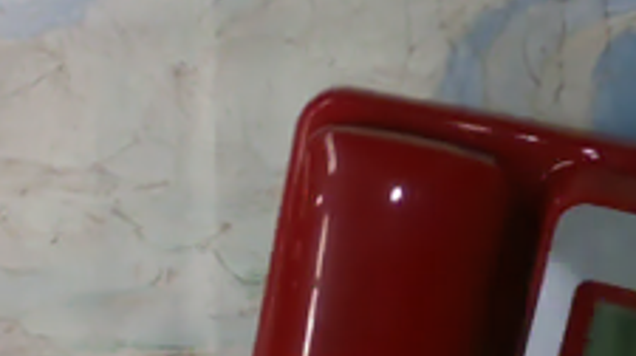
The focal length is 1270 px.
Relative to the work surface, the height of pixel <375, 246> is 0.047 metres.
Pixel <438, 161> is 0.050 metres above the work surface.
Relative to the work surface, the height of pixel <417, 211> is 0.049 metres.
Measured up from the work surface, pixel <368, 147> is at 0.049 metres.
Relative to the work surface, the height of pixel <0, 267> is 0.000 metres.
